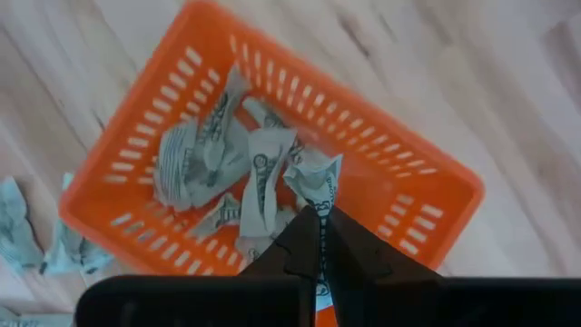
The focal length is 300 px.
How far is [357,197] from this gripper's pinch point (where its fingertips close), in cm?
7.8

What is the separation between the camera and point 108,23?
0.180 m

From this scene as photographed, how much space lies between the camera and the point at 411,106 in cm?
18.4

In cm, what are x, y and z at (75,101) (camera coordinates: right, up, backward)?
(-13.4, 4.0, -18.1)

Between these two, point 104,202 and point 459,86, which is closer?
point 104,202

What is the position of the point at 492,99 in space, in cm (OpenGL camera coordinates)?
(12.7, 4.2, -18.5)

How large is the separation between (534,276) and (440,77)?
0.141 metres

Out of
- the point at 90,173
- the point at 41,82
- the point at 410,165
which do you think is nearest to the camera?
the point at 90,173

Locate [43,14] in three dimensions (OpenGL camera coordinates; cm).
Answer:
(-15.3, 9.3, -18.0)

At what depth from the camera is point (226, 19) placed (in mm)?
124

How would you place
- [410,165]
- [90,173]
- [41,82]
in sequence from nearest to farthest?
[90,173] < [410,165] < [41,82]

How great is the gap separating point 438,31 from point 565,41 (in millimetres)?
81

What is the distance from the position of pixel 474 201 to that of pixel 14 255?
24.7cm

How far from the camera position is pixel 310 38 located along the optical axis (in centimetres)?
18.3

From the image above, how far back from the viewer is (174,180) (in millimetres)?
160

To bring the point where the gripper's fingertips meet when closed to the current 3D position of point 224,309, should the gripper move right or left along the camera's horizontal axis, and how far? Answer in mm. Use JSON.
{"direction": "left", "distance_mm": 19}

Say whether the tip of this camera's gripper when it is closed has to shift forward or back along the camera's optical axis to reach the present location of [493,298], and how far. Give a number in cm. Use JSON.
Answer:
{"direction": "back", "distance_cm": 7.3}

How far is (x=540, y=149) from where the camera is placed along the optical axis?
186mm

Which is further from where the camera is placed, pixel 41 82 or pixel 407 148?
pixel 41 82

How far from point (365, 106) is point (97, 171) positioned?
0.392 ft

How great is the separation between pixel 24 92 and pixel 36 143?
3.2cm

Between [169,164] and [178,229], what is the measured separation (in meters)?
0.036

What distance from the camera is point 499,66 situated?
0.185 meters

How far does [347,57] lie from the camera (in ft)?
0.600

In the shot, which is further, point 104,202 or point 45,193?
point 45,193

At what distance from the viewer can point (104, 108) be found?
0.181 meters

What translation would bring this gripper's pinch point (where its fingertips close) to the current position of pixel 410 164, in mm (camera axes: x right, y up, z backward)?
(48, 19, -37)
